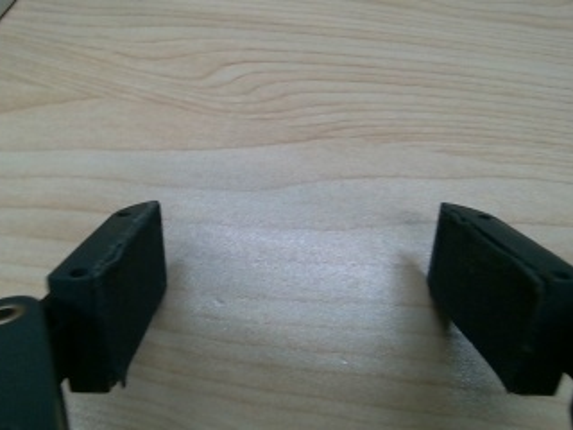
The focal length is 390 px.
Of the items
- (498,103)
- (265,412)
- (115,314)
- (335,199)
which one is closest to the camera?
(115,314)

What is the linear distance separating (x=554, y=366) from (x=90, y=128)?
134 millimetres

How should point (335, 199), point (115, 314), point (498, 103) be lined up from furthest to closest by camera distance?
point (498, 103) → point (335, 199) → point (115, 314)

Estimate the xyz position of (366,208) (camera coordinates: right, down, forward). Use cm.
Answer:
(2.3, -0.2, 11.5)

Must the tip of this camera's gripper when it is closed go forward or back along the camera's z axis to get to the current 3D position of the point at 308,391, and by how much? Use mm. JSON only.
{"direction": "back", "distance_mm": 19}

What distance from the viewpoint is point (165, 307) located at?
99 mm

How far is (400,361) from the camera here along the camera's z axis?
0.097 m

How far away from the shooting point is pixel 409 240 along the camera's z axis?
112 mm

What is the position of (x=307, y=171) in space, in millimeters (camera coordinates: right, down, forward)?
(6, -13, 119)

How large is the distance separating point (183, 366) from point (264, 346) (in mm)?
20

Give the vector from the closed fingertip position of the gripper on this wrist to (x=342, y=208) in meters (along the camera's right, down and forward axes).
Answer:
(0.013, -0.010, 0.002)

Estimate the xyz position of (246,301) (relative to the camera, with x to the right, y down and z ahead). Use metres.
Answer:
(-0.011, 0.023, 0.101)

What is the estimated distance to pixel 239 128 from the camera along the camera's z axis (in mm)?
126

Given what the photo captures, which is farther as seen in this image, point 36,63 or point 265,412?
point 36,63

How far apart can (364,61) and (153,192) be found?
89 millimetres

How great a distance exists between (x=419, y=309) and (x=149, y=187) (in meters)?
0.083

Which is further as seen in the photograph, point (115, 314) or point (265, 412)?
point (265, 412)

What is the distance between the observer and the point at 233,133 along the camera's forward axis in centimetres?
12.5

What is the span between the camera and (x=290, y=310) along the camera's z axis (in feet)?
0.331

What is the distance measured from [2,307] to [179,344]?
4.4cm

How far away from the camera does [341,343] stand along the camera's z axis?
9.9 cm

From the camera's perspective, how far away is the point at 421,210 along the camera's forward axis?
11.6 centimetres

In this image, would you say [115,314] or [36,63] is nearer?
[115,314]

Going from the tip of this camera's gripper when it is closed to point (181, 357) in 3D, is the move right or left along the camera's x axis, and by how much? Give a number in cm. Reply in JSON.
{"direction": "left", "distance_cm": 2.9}

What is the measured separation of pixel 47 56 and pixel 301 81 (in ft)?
0.307

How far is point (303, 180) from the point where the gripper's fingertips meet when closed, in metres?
0.020

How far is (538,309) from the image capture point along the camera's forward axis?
6.5 cm
